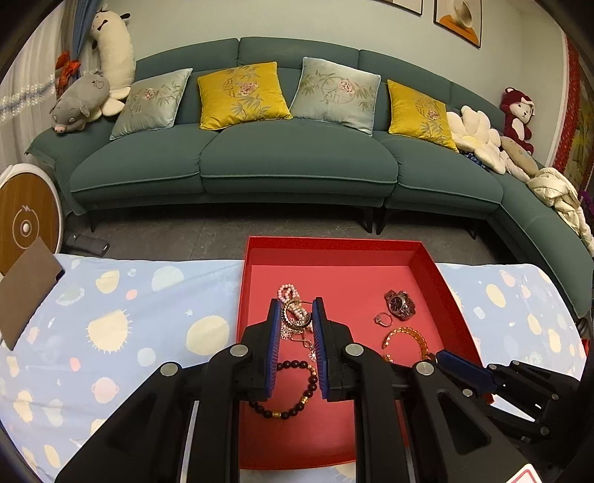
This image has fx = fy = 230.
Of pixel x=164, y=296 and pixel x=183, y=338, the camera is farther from pixel x=164, y=296.
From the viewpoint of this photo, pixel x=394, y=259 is thirty-one centimetres away.
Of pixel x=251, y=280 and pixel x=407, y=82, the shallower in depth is pixel x=251, y=280.
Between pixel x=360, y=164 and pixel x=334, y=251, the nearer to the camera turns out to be pixel x=334, y=251.
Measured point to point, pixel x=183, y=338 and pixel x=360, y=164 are seventy-three centimetres apart.
